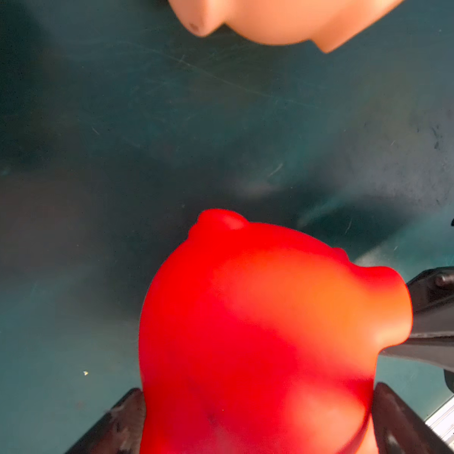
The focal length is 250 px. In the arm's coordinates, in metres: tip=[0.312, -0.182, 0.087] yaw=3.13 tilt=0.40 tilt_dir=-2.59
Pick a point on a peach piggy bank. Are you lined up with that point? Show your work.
Peach piggy bank: pixel (269, 324)
Where the gripper would land: (257, 379)
Error right in the picture ≈ 0.002 m
Error up in the picture ≈ 0.026 m
Picture right, in the arm's axes = (cos(yaw), sin(yaw)) = (cos(3.13), sin(3.13)) = (-1.000, 0.012)
Picture up, in the arm's axes = (-sin(yaw), cos(yaw)) = (-0.012, -1.000)
Move = error right × picture right + error up × picture up = 0.002 × (-1.000, 0.012) + 0.026 × (-0.012, -1.000) = (-0.002, -0.026) m
Target = tip + move = (0.312, -0.182) + (-0.002, -0.026) = (0.310, -0.208) m
Length of the move = √((-0.002)² + (-0.026)²) = 0.026 m
Lined up (within 0.02 m)? 0.026 ≥ 0.02, so no
